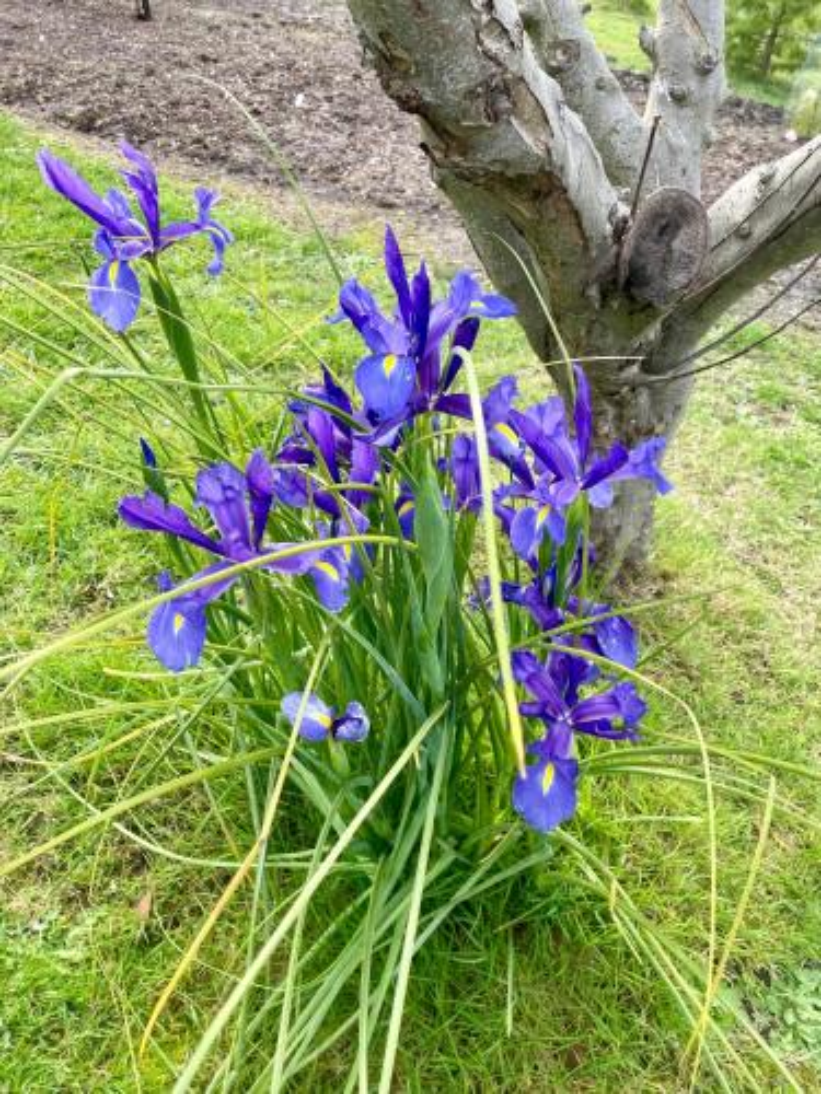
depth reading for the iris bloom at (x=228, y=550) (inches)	31
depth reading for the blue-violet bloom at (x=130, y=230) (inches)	33
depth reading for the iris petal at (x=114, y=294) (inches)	31
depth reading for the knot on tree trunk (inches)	42
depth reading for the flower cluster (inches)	30
